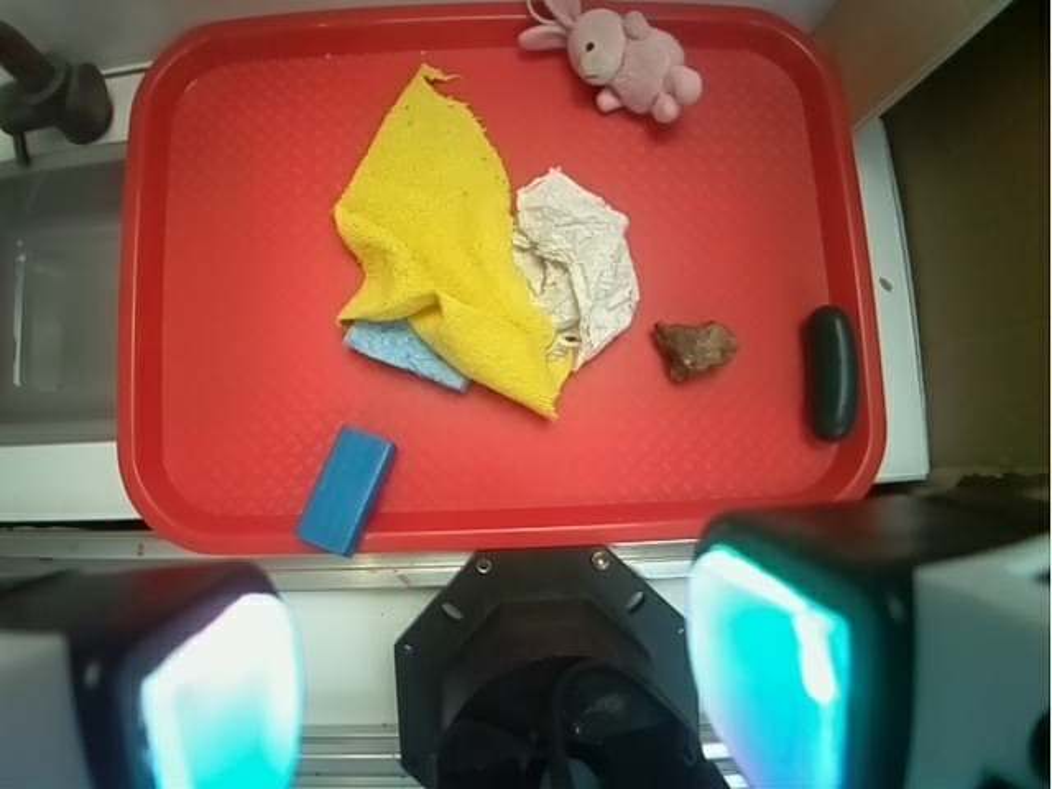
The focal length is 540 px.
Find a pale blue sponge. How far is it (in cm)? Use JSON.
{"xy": [395, 350], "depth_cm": 29.4}
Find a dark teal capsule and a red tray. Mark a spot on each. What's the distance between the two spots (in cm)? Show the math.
Dark teal capsule: at (830, 372), depth ≈ 29.0 cm
Red tray: at (230, 477), depth ≈ 29.1 cm
Gap across the image ≈ 33.3 cm
Depth gap = 29.1 − 29.0 = 0.1 cm
Total distance = √(gap across the image² + depth gap²) = √(33.3² + 0.1²) = 33.3 cm
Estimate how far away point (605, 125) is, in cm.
31.5
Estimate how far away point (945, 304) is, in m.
0.30
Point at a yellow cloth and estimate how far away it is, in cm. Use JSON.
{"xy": [441, 247], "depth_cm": 29.2}
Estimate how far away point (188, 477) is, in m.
0.29
